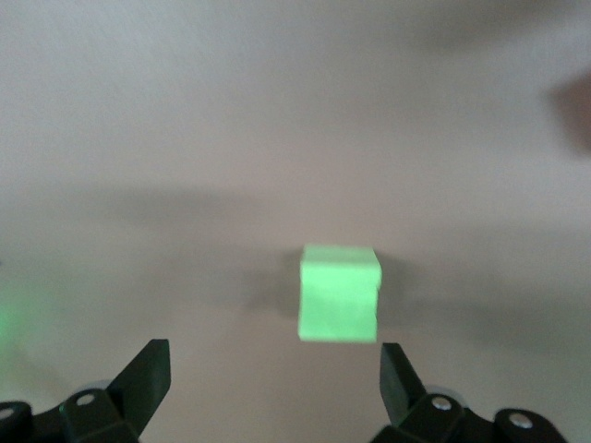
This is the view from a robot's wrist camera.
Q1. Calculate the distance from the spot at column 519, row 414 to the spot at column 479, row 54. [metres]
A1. 0.259 m.

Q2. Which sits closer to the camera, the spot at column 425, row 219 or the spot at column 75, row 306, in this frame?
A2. The spot at column 425, row 219.

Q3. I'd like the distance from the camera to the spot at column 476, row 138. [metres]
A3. 0.284 m.

